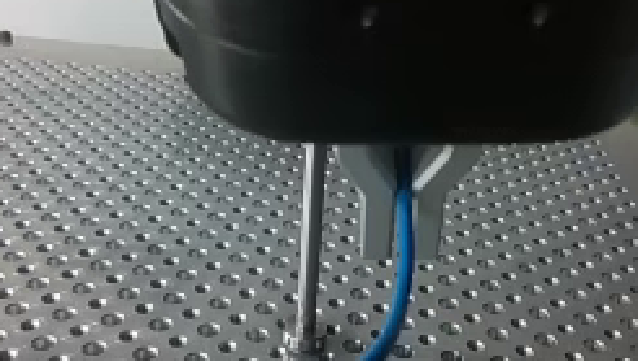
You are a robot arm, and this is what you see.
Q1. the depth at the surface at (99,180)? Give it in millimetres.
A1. 449 millimetres

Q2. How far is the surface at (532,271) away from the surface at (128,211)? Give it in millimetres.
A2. 210 millimetres

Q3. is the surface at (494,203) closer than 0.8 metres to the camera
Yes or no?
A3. yes

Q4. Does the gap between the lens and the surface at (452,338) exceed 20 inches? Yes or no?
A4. no

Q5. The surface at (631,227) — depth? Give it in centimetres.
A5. 43.4 centimetres

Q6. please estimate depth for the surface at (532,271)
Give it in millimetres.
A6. 386 millimetres

